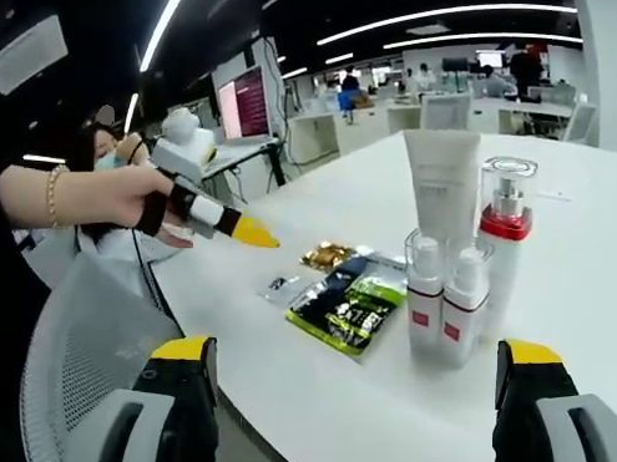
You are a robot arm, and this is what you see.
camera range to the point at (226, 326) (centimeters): 31.7
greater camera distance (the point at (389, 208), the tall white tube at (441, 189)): point at (389, 208)
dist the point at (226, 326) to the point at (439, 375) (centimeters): 25.7
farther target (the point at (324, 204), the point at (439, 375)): point at (324, 204)
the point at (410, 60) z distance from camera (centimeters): 434.0
